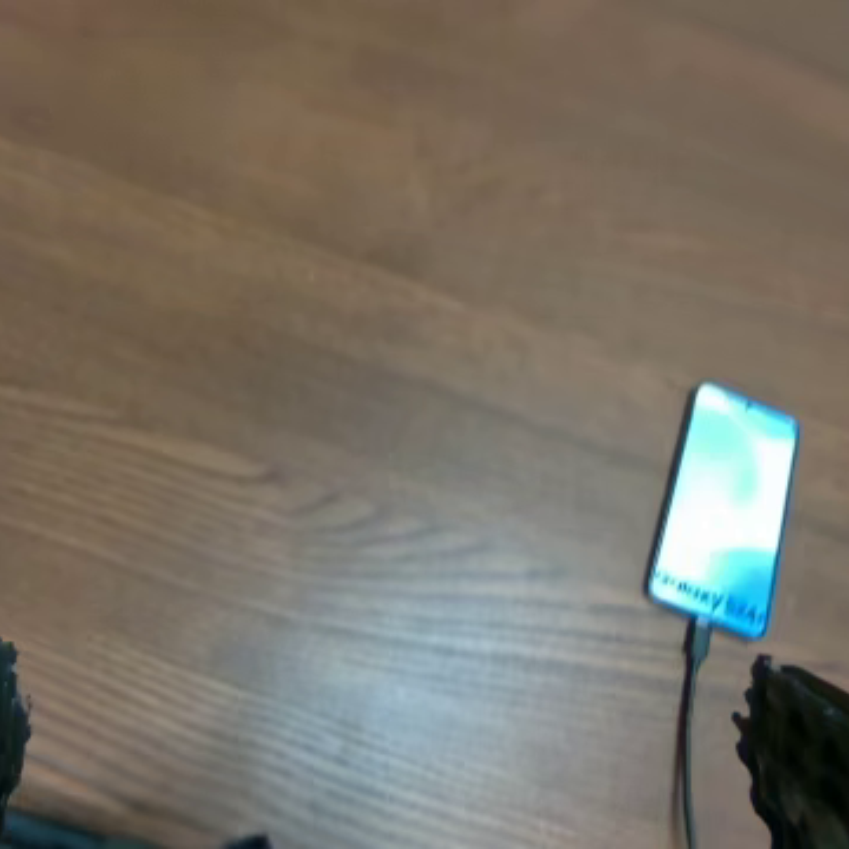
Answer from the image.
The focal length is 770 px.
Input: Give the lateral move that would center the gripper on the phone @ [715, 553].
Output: right by 0.201 metres
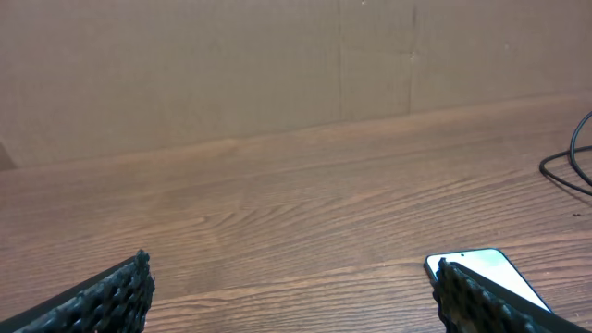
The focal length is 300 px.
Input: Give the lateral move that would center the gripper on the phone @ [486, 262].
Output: right by 0.180 metres
